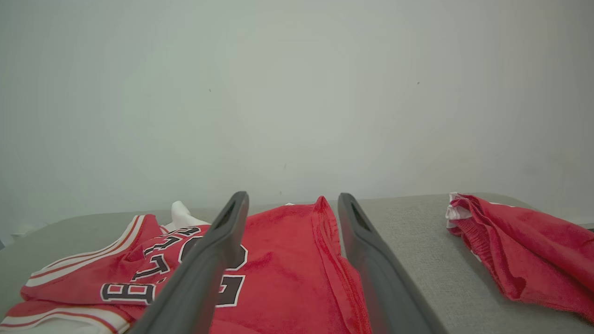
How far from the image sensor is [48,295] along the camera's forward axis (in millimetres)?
234

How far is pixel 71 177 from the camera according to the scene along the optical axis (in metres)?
0.840

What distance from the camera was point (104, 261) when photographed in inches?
11.26

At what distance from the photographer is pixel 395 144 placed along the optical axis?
0.650 meters

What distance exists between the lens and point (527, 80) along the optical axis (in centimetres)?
56.3

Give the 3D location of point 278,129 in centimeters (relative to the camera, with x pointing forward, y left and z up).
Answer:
(68.2, 5.4, 10.9)

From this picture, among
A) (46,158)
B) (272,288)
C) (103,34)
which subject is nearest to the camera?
(272,288)

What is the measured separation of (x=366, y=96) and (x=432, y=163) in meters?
0.266

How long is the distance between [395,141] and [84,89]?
3.186 ft

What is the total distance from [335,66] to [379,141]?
23.2 cm

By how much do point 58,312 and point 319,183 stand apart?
598 mm

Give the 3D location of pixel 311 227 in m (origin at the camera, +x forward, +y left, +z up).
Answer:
(0.355, -0.023, -0.095)

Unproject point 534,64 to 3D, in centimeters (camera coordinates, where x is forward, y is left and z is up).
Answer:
(55.1, -57.9, 25.1)

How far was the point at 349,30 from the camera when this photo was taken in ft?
1.951

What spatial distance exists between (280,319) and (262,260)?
0.086 metres

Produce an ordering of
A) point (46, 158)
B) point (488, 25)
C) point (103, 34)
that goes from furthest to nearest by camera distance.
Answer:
point (46, 158), point (103, 34), point (488, 25)

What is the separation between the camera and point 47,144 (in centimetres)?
80.5

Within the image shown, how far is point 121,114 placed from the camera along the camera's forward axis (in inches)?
28.97

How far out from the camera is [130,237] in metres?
0.341

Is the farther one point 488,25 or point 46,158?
point 46,158

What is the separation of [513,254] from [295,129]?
548 mm

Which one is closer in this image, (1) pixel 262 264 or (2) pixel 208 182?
(1) pixel 262 264
